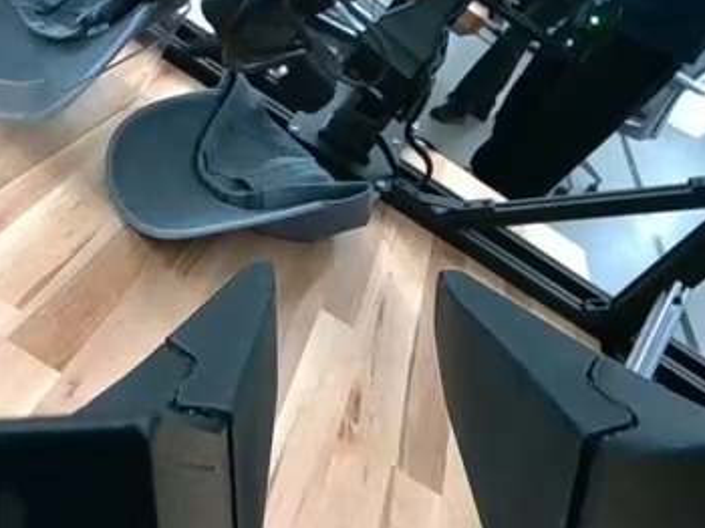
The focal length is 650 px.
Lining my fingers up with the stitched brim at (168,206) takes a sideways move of 5 in left.
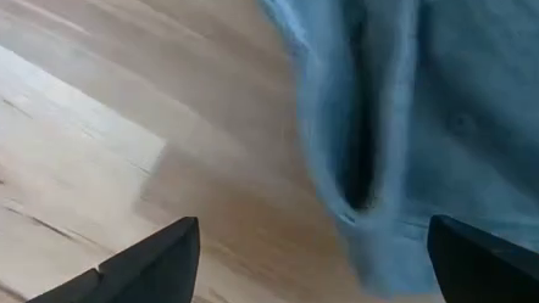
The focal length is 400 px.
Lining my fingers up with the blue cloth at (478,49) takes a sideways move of 2 in right.
